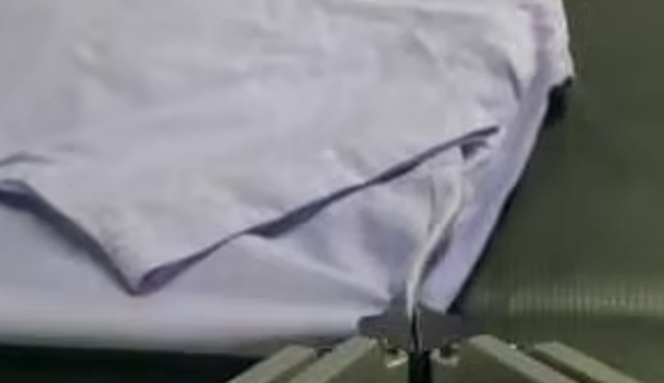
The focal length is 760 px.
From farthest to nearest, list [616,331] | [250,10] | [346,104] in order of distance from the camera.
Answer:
[250,10] → [346,104] → [616,331]

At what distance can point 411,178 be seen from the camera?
27.4cm

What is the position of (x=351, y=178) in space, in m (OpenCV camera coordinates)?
(0.008, -0.005, 0.277)

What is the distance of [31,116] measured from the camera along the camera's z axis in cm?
33.6

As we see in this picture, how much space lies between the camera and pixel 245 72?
1.073 ft

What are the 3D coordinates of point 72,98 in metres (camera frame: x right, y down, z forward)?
(-0.114, -0.042, 0.339)

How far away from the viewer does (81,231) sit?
28.6 cm

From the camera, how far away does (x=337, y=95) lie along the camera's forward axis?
30.3 cm

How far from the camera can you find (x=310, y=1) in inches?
14.12

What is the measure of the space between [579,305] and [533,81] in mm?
95

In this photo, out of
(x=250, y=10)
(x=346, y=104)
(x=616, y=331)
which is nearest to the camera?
(x=616, y=331)

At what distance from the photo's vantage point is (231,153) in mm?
293

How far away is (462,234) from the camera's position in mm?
269

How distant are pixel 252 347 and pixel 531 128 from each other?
13.3 cm

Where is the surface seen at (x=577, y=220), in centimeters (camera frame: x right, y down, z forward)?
(9.1, 1.0, 27.6)

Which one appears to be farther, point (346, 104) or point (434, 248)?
point (346, 104)

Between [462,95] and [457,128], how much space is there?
0.052 feet

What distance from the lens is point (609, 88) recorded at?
0.31m

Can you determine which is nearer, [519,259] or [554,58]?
[519,259]

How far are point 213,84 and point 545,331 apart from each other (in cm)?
17.0

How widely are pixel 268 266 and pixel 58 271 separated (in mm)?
81

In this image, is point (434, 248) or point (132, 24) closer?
point (434, 248)

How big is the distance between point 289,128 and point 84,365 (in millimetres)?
112
